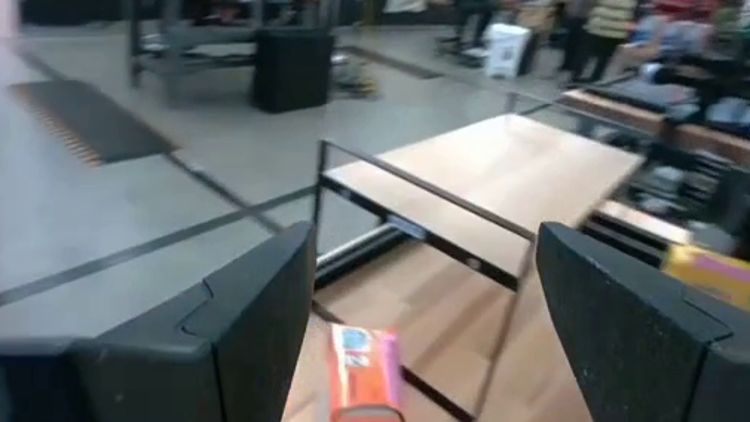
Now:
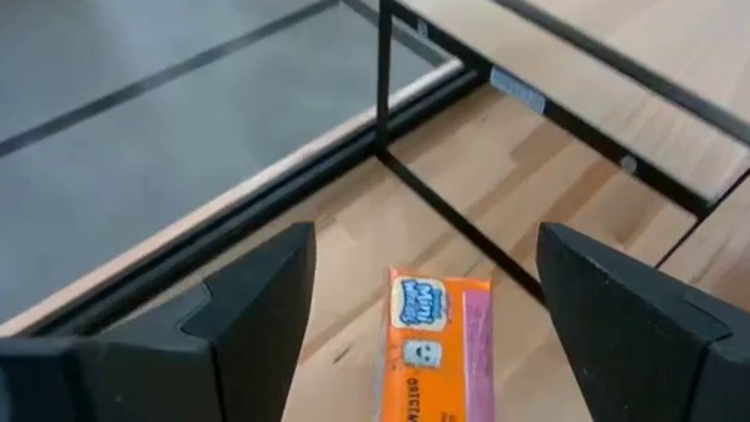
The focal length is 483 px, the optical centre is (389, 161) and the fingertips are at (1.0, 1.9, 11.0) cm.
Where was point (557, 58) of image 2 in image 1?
[432, 207]
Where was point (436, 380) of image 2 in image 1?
[367, 374]
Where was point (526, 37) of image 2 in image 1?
[414, 196]
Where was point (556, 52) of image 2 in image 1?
[432, 204]
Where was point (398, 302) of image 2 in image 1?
[339, 340]
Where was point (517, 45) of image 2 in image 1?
[409, 201]
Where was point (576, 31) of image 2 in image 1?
[444, 191]
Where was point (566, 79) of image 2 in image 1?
[438, 219]
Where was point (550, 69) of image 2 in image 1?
[428, 214]
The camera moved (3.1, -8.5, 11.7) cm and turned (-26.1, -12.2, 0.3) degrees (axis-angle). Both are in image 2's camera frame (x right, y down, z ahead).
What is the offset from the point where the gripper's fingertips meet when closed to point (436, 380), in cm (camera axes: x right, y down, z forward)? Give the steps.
Same point in image 1: (367, 374)
Lens distortion: small
Corrected for the turn = (367, 374) rotated by (26.1, 12.2, -0.3) degrees = (470, 142)
Disparity in y = 142 - 380 = -238 px
Pixels from centre = 142 - 161 = -19 px
Depth = (focal length · move down - pixels from centre · move ahead) / disparity = (483 · (-8.5) - (-19) · 11.7) / (-238) = (-4105.5 - (-222.3)) / (-238) = -3883.2 / (-238) = 16.3 cm
Right of the camera = (x - centre x) · depth / focal length = (436 - 389) · 16.3 / 483 = 1.6 cm
Down from the camera = (y - centre y) · depth / focal length = (380 - 161) · 16.3 / 483 = 7.4 cm
From the fingertips = (right, down, depth) - fingertips = (1.6, 7.4, 16.3) - (1.0, 1.9, 11.0) = (0.6, 5.5, 5.3) cm
Would the fingertips close on that exact spot? no
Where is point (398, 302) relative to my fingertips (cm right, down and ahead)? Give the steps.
Same point in image 1: (339, 340)
Lens distortion: small
Corrected for the turn = (339, 340) rotated by (26.1, 12.2, -0.3) degrees = (444, 111)
Disparity in y = 111 - 302 = -191 px
Pixels from centre = 111 - 161 = -50 px
Depth = (focal length · move down - pixels from centre · move ahead) / disparity = (483 · (-8.5) - (-50) · 11.7) / (-191) = (-4105.5 - (-585)) / (-191) = -3520.5 / (-191) = 18.4 cm
Right of the camera = (x - centre x) · depth / focal length = (398 - 389) · 18.4 / 483 = 0.3 cm
Down from the camera = (y - centre y) · depth / focal length = (302 - 161) · 18.4 / 483 = 5.4 cm
From the fingertips = (right, down, depth) - fingertips = (0.3, 5.4, 18.4) - (1.0, 1.9, 11.0) = (-0.7, 3.5, 7.4) cm
Would the fingertips close on that exact spot? no
